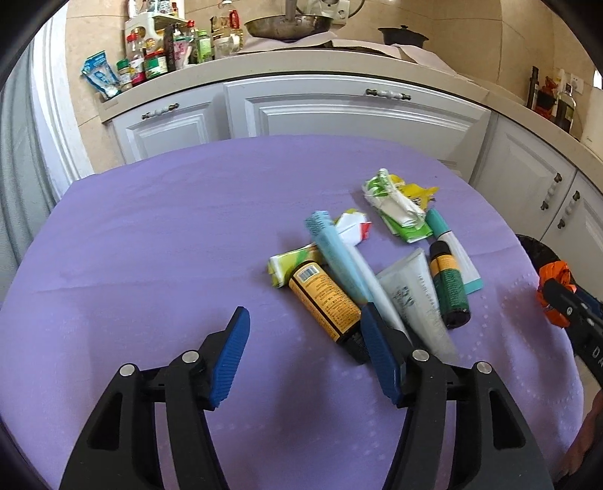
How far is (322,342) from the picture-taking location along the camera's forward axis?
13.1 cm

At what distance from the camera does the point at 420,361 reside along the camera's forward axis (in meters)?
0.069

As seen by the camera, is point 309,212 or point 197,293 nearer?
point 197,293

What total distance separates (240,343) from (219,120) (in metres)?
0.589

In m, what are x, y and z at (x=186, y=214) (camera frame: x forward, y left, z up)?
(0.218, 0.124, 0.041)

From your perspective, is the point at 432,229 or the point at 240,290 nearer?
the point at 240,290

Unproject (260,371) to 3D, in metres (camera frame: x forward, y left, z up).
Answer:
(0.118, 0.025, -0.068)

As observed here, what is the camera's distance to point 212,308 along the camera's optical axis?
0.479ft

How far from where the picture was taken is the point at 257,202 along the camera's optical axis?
22.7 cm

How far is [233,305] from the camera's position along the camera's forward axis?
14.8 centimetres

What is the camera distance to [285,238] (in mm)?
191

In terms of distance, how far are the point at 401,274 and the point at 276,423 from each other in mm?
114

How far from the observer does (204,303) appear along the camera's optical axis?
0.487ft

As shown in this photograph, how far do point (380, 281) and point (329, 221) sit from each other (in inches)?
2.13

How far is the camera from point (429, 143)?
544 millimetres

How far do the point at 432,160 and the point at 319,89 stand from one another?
0.312 meters

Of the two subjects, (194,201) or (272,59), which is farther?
(272,59)
